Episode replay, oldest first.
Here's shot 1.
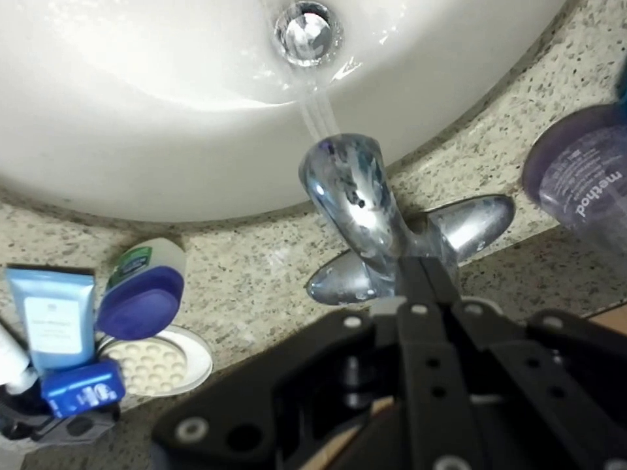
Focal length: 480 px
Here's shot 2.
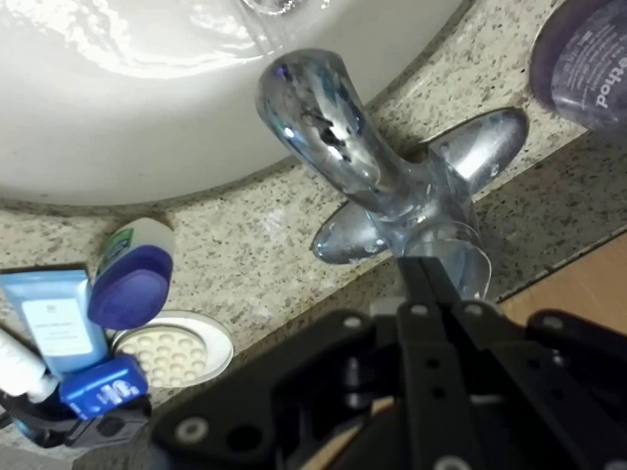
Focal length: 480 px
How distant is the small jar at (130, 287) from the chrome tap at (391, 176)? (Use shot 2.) 0.150 m
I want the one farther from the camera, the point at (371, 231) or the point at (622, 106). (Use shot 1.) the point at (622, 106)
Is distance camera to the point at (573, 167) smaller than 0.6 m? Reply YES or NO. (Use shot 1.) YES
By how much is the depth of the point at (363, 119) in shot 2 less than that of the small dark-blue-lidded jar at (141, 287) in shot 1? 0.080 m
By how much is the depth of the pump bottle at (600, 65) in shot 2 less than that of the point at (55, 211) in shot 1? 0.079 m
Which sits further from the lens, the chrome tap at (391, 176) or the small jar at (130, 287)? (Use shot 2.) the small jar
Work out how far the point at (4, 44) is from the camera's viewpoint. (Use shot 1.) 0.276 m
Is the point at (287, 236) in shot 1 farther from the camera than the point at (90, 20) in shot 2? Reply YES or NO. YES
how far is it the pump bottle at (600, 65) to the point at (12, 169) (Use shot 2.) 0.325 m
